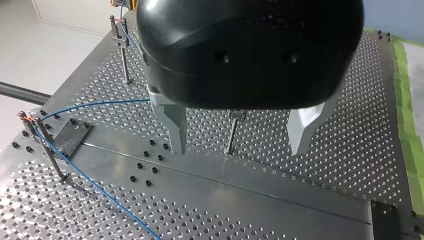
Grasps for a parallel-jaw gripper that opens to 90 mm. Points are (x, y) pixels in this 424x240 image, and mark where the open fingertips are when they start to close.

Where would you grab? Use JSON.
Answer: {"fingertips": [[14, 142], [58, 119]]}

